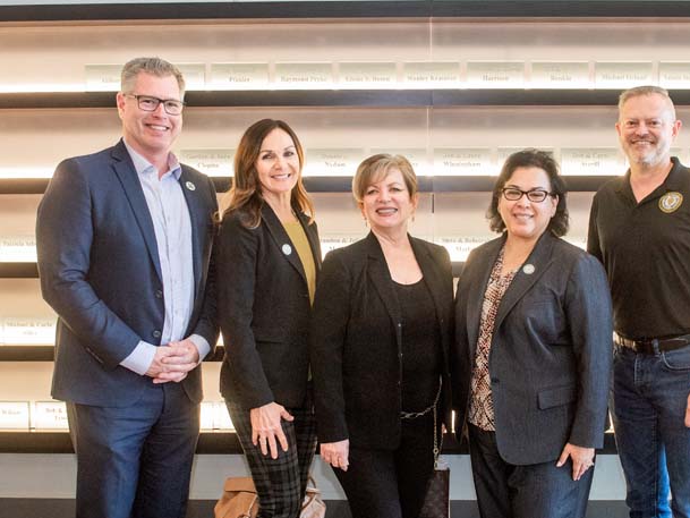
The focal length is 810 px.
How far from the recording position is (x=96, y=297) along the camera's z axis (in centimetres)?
224

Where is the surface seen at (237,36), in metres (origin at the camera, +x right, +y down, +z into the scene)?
(-0.42, -0.87, 3.24)

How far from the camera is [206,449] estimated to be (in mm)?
2914

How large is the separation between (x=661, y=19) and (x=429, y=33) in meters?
0.88

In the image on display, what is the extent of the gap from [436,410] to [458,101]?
4.08ft

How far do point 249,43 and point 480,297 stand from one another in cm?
162

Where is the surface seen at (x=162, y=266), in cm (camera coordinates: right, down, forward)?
(-51, 2, 231)

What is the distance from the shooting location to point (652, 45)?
10.2ft

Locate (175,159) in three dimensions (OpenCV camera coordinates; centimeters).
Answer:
(-50, -30, 245)

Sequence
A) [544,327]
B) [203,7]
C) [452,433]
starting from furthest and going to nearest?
[203,7] → [452,433] → [544,327]

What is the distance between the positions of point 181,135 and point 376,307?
153cm

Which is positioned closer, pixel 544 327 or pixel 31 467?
pixel 544 327

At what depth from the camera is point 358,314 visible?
2111 mm

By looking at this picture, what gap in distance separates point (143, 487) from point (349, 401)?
71 centimetres

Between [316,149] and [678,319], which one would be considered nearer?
[678,319]

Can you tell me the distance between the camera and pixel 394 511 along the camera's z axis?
7.10 ft

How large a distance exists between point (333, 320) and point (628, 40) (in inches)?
71.6

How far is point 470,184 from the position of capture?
2.92 m

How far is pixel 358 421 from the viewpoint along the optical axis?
2121 millimetres

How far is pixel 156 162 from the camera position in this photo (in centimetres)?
236

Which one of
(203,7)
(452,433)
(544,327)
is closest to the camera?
(544,327)

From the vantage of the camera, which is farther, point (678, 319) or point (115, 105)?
point (115, 105)

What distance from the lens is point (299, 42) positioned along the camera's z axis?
3.22m
